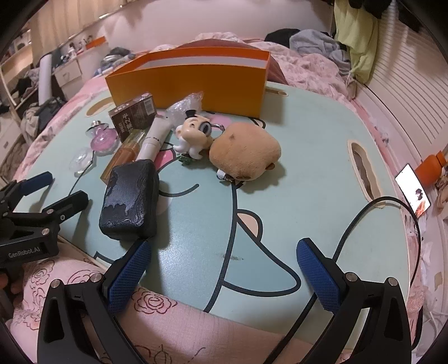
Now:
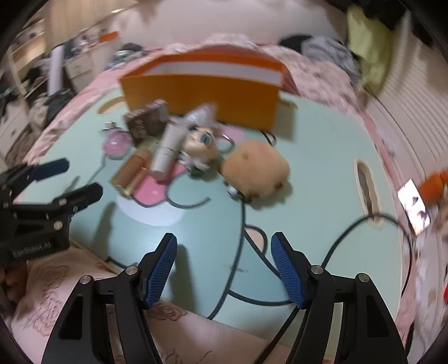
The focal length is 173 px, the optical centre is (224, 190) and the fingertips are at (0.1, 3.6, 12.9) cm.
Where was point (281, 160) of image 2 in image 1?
[271, 139]
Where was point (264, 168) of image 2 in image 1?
[253, 148]
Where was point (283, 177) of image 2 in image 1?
[274, 156]
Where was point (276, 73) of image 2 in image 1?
[263, 61]
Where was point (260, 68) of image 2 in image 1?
[246, 57]
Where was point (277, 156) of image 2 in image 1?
[266, 135]
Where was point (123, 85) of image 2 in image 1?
[109, 83]
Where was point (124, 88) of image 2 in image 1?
[110, 85]
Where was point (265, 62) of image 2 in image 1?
[251, 51]
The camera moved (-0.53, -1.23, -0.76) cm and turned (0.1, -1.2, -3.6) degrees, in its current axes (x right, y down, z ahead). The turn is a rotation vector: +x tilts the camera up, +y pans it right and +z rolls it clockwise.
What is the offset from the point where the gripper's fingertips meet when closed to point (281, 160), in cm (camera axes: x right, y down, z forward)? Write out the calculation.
In image 1: (271, 139)
Lens distortion: small
Without the rotation = (271, 139) rotated by (-0.1, 1.2, 3.6) degrees = (278, 142)
Parallax in y = 142 - 160 = -18 px
Pixels from centre = 142 - 190 = -48 px
Depth = (focal length * move down - pixels from centre * move ahead) / parallax = (173 * (-1.23) - (-48) * (-0.76)) / (-18) = (-212.79 - 36.48) / (-18) = -249.27 / (-18) = 13.8 cm
Right of the camera: about 4.8 cm
Down from the camera: about -2.5 cm
From the fingertips = (right, down, depth) - fingertips = (4.8, -2.5, 13.8) - (0.1, 3.6, 12.9) = (4.7, -6.1, 0.9) cm
Is that point where the fingertips would close? no
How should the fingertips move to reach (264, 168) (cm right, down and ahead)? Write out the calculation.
In image 1: (253, 148)
Lens distortion: small
Without the rotation = (253, 148) rotated by (-0.1, 1.2, 3.6) degrees = (259, 150)
Parallax in y = 150 - 168 = -18 px
Pixels from centre = 150 - 190 = -40 px
Depth = (focal length * move down - pixels from centre * move ahead) / parallax = (173 * (-1.23) - (-40) * (-0.76)) / (-18) = (-212.79 - 30.4) / (-18) = -243.19 / (-18) = 13.5 cm
Right of the camera = (x - centre x) * depth / focal length = (264 - 224) * 13.5 / 173 = 3.1 cm
Down from the camera = (y - centre y) * depth / focal length = (168 - 190) * 13.5 / 173 = -1.7 cm
From the fingertips = (right, down, depth) - fingertips = (3.1, -1.7, 13.5) - (0.1, 3.6, 12.9) = (3.0, -5.3, 0.6) cm
Is that point where the fingertips would close? no
